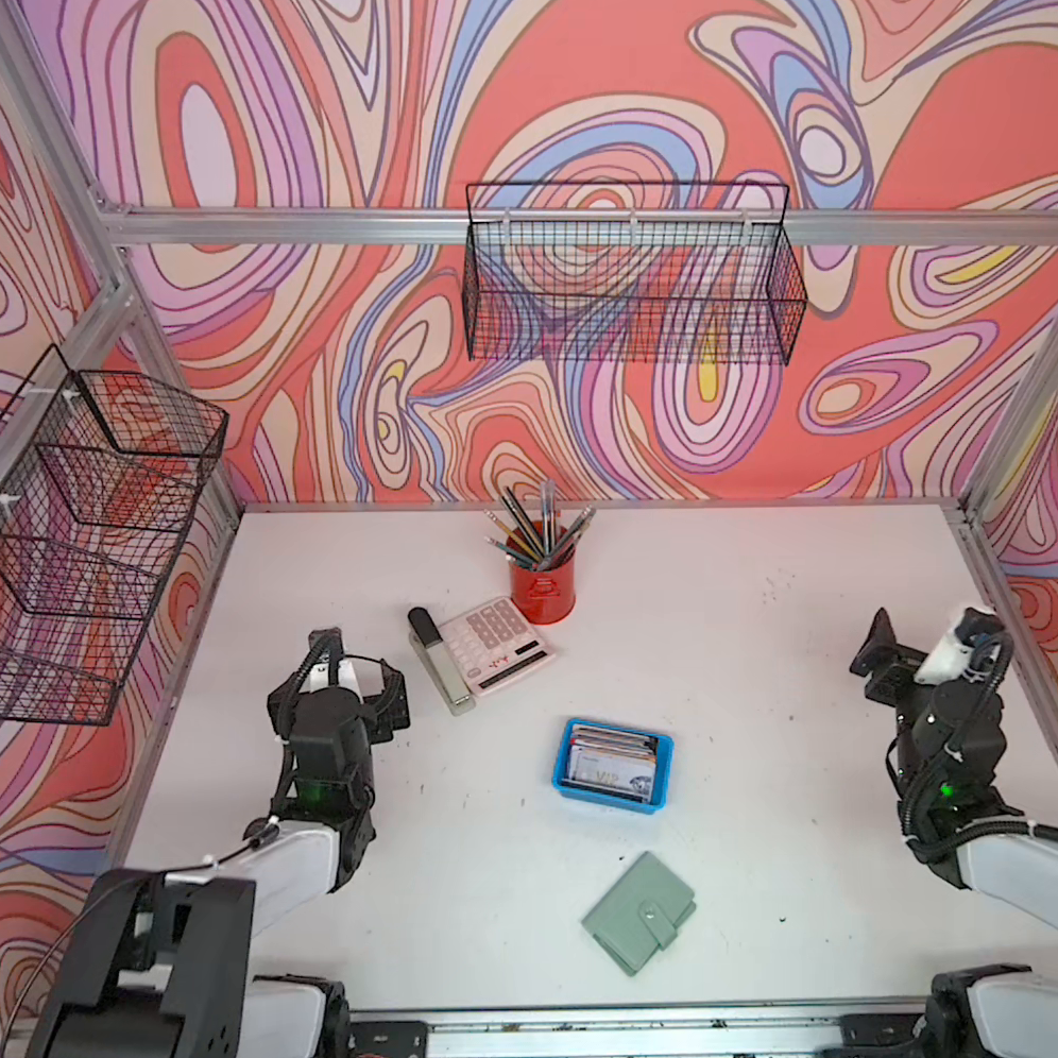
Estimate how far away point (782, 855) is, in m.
0.89
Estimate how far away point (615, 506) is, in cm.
128.3
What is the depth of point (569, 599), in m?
1.12
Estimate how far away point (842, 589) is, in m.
1.14
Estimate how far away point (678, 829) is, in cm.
90.5
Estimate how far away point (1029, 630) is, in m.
1.15
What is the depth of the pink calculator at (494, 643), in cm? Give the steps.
Opposite edges: (454, 663), (535, 623)
True size: about 12.3 cm
Size in the image = sqrt((535 - 454)^2 + (663 - 623)^2) = 90 px
Focal length: about 780 px
Distance from the camera = focal length * true size / size in the image = 780 * 12.3 / 90 = 106.6 cm
